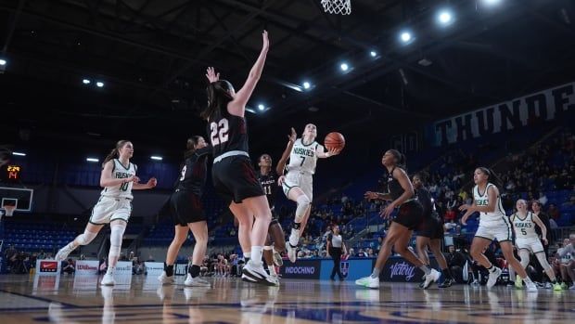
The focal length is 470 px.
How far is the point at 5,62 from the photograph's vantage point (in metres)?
18.9

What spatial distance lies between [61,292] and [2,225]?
89.9 ft

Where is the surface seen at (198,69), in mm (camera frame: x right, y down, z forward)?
(-3943, -4086, 20750)

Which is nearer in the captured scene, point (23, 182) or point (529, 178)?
point (529, 178)

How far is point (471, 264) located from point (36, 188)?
2823 centimetres

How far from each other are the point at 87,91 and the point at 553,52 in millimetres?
21747

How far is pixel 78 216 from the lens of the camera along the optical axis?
30719 millimetres

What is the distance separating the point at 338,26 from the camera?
49.1 feet

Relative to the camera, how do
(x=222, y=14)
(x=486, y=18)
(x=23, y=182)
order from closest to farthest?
(x=486, y=18)
(x=222, y=14)
(x=23, y=182)

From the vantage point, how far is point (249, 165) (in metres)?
4.39

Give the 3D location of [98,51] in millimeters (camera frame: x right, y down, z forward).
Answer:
(-7928, -4636, 19781)

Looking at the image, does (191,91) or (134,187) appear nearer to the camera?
(134,187)

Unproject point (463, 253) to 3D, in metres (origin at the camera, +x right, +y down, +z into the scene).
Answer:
(4.35, 2.27, 11.66)

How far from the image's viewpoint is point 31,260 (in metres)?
21.9

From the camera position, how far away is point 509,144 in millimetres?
20688

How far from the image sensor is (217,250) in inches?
1006

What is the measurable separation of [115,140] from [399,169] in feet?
85.7

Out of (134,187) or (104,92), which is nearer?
(134,187)

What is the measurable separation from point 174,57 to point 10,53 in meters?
5.95

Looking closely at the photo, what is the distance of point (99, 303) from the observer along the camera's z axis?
3.06 meters

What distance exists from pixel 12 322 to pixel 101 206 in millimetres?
4439

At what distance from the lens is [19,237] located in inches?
1072

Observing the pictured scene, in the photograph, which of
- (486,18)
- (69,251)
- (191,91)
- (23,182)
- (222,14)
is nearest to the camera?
(69,251)
